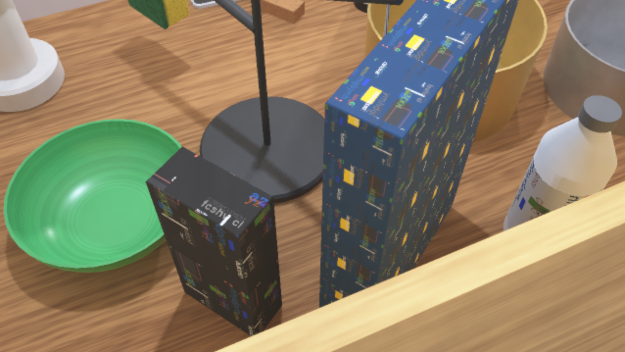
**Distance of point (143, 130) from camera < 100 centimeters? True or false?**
true

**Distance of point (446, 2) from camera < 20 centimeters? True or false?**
false

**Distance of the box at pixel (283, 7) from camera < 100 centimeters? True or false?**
true

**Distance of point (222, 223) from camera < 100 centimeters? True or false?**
true

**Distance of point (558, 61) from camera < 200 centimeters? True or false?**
true

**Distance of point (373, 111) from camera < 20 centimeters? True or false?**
false

